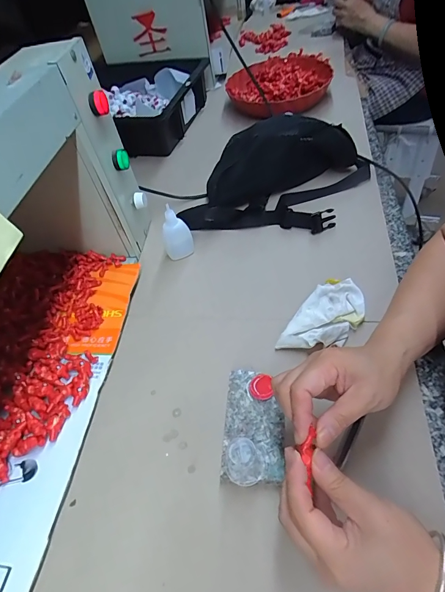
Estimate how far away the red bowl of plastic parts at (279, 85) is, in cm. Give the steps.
Edges: (227, 96), (333, 76)
Physical size ≈ 26.3 cm
Size in pixels = √((333 − 227)² + (96 − 76)²) = 108 px
Focal length ≈ 360 px
Depth = focal length × physical size / size in pixels = 360 × 26.3 / 108 = 87.7 cm
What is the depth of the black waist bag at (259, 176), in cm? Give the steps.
Edges: (177, 216), (369, 165)
Physical size ≈ 32.5 cm
Size in pixels = √((369 − 177)² + (216 − 165)²) = 199 px
Depth = focal length × physical size / size in pixels = 360 × 32.5 / 199 = 58.8 cm
